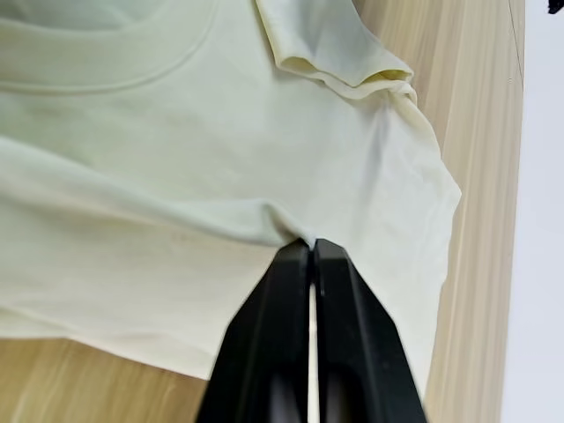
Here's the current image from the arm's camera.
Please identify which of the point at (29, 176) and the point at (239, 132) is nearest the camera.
Looks like the point at (29, 176).
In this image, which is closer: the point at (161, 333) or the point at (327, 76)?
The nearer one is the point at (161, 333).
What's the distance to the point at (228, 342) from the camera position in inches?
Close to 2.4 inches.
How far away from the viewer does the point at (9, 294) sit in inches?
3.8 inches, roughly.
